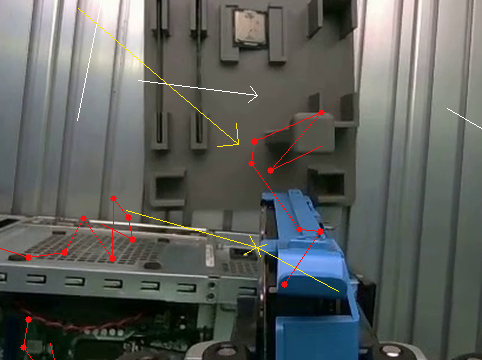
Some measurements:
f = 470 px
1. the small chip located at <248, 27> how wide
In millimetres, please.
30 millimeters
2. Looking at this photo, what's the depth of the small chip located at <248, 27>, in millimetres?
448 millimeters
